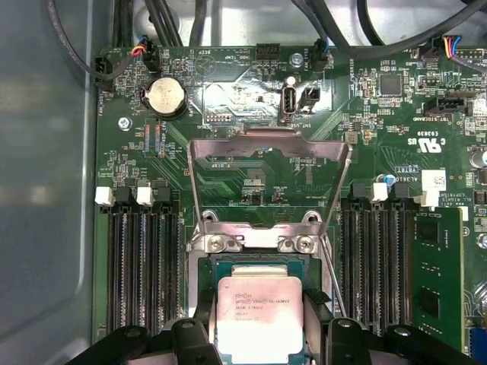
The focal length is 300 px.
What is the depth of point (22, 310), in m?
0.116
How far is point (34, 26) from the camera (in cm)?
12.2
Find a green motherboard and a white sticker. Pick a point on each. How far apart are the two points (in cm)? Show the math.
Green motherboard: at (384, 106), depth ≈ 16.5 cm
White sticker: at (434, 179), depth ≈ 16.2 cm
Gap in the image plane ≈ 4.7 cm
Depth gap = 16.5 - 16.2 = 0.3 cm
Straight-line distance = sqrt(gap in the image plane^2 + depth gap^2) = sqrt(4.7^2 + 0.3^2) = 4.7 cm
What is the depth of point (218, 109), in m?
0.166
